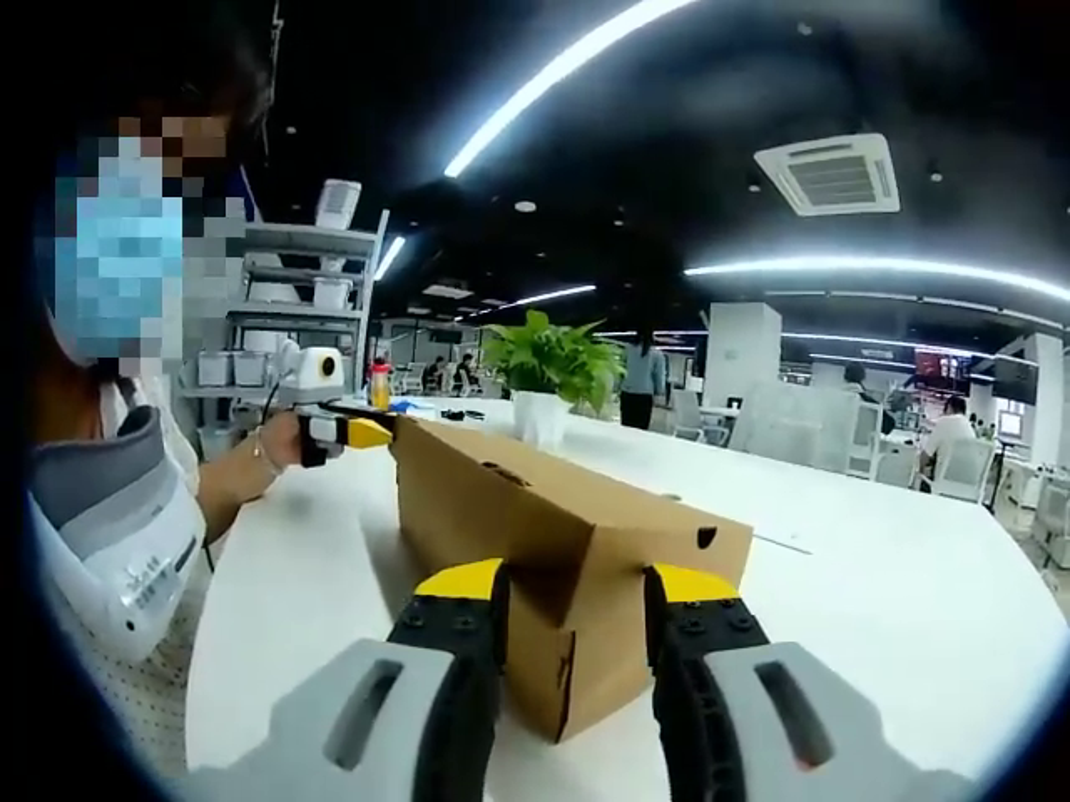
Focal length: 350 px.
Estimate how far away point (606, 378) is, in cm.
89.3
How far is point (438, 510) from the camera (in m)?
0.214
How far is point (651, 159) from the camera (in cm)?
217.6
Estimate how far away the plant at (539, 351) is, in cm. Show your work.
Real size ≈ 35.2 cm
Edges: (492, 341), (622, 371)
Size in the image = √((622 − 492)² + (371 − 341)²) = 133 px
Depth = focal length × real size ÷ size in the image = 350 × 35.2 ÷ 133 = 92.6 cm
